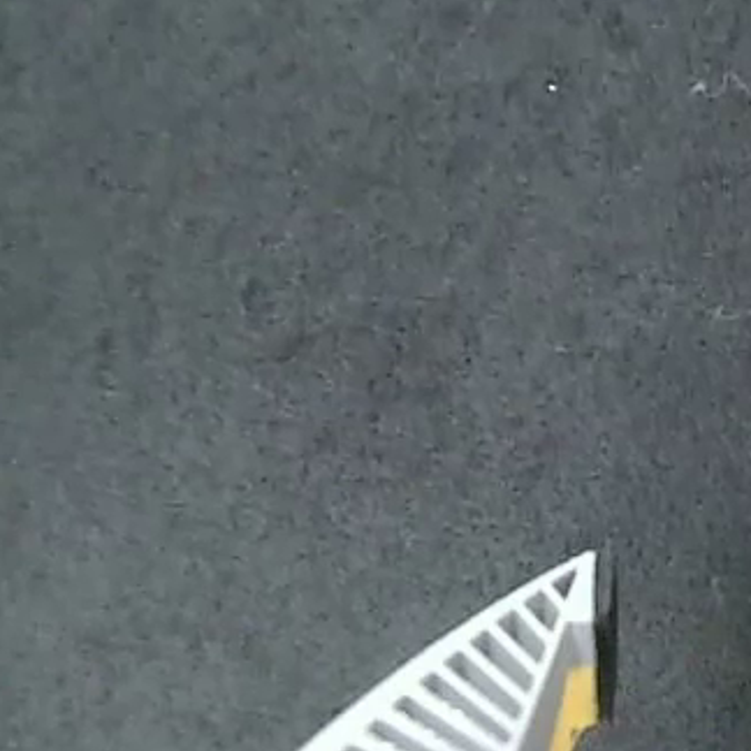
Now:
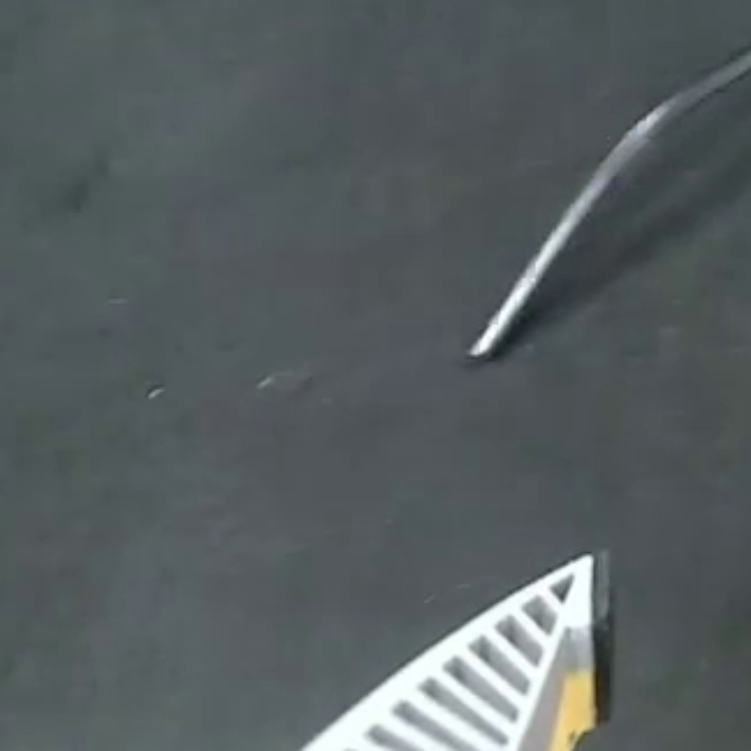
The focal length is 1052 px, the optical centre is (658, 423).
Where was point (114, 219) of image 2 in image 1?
out of view
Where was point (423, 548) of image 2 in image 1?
out of view
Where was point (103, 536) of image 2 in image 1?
[480, 279]
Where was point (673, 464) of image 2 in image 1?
out of view
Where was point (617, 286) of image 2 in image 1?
out of view
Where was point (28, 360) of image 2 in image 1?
[398, 33]
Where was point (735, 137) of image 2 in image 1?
out of view
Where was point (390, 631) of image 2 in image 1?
out of view
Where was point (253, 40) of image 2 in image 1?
out of view
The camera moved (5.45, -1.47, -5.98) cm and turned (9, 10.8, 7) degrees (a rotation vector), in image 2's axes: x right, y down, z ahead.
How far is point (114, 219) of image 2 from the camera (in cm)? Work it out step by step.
Same point in image 1: out of view, so can't triangulate
Estimated depth ≈ 23.2 cm
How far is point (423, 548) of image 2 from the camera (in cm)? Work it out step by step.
Same point in image 1: out of view, so can't triangulate
Estimated depth ≈ 22.2 cm
